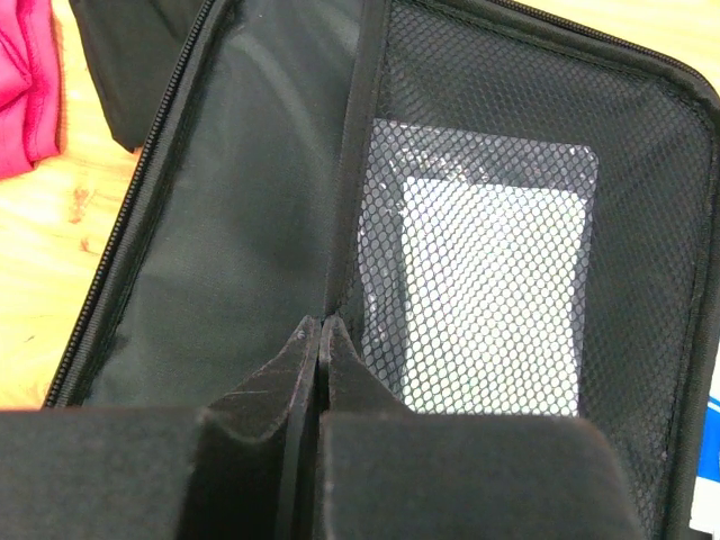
<question>Given the spot at pixel 657,191 and the spot at pixel 378,392, return the one farther from the camera.
[a] the spot at pixel 378,392
[b] the spot at pixel 657,191</question>
<answer>b</answer>
<question>What is the distance between the camera and the spot at pixel 231,215?
[a] 16.7cm
[b] 8.2cm
[c] 11.7cm</question>
<answer>a</answer>
<question>How far would I have to move to get from the spot at pixel 657,191 to the spot at pixel 9,78 in a straight line?
[a] 21.1cm
[b] 38.2cm</question>
<answer>b</answer>
<question>Of the spot at pixel 33,154 and the spot at pixel 513,307, which sits deeper in the scene?
[a] the spot at pixel 33,154
[b] the spot at pixel 513,307</question>
<answer>a</answer>
<question>Has the spot at pixel 176,100 got more than 10cm of space between it and the camera?
[a] No
[b] Yes</question>
<answer>b</answer>
<question>How far back from the lens is the spot at pixel 9,78?
[a] 31.0cm
[b] 62.3cm</question>
<answer>a</answer>
<question>Judging from the image, how far is the spot at pixel 33,154 from the spot at pixel 176,100?
[a] 21.5cm
[b] 46.9cm</question>
<answer>a</answer>
